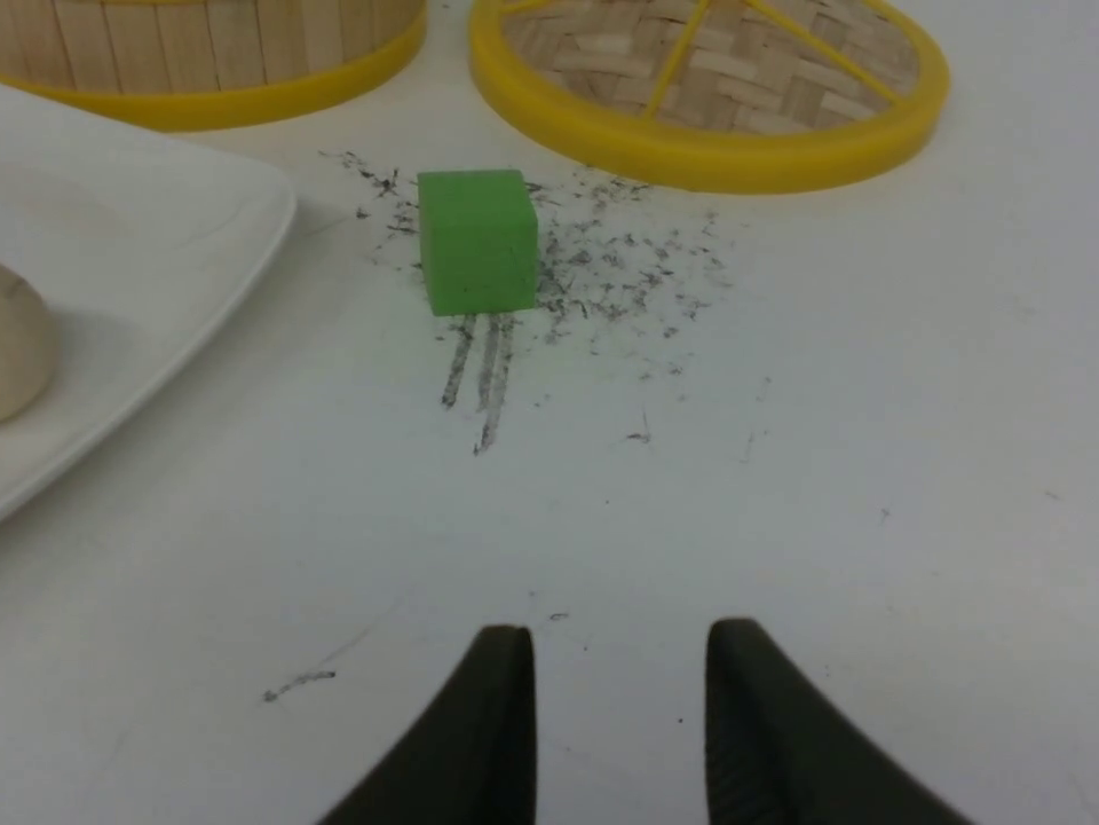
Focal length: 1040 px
The cube @ (x=476, y=210) reaches the basket @ (x=175, y=64) after moving, by the camera's directions, 122 mm to the left, 70 mm up and 69 mm forward.
In this shot, the vertical image direction of the plate @ (x=135, y=219) with respect to the basket @ (x=175, y=64) is down.
In the image, the cube @ (x=476, y=210) is, relative to the plate @ (x=135, y=219), on the right.
